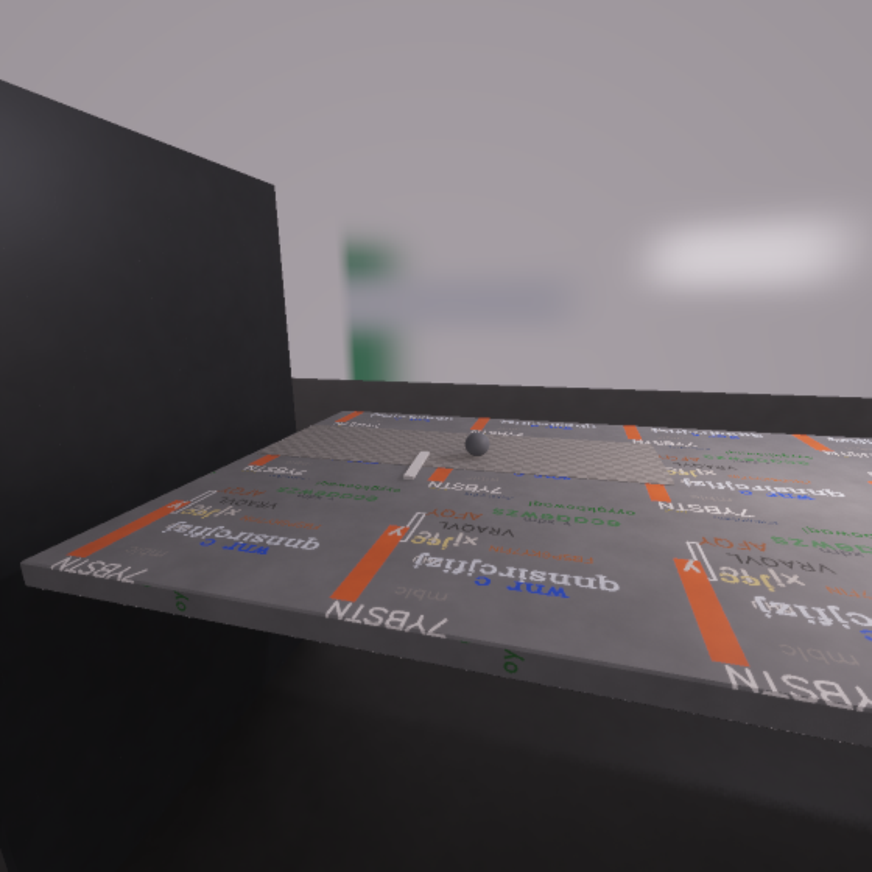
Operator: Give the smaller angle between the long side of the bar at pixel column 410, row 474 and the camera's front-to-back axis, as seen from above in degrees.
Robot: 10
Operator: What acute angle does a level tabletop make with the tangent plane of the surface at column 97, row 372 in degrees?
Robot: 90
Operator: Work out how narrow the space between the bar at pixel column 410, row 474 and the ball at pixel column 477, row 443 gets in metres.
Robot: 0.061
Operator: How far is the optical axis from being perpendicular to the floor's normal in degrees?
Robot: 15
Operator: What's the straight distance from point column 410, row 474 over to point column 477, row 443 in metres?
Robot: 0.133
